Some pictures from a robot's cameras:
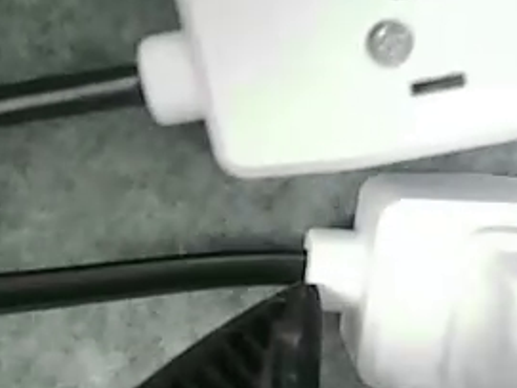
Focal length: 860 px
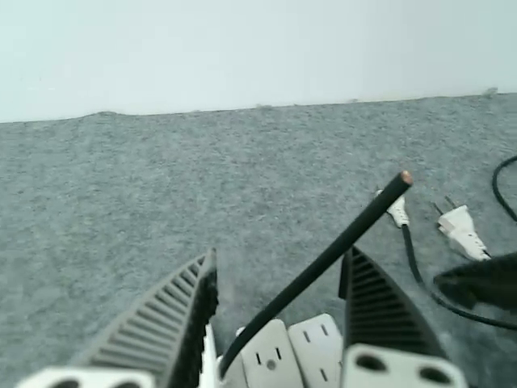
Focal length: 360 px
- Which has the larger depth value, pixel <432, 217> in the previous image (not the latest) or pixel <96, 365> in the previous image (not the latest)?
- pixel <96, 365> in the previous image (not the latest)
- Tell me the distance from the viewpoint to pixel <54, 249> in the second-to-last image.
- 125 mm
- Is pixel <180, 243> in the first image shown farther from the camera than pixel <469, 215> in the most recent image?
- no
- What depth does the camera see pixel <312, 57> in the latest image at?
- 415 mm
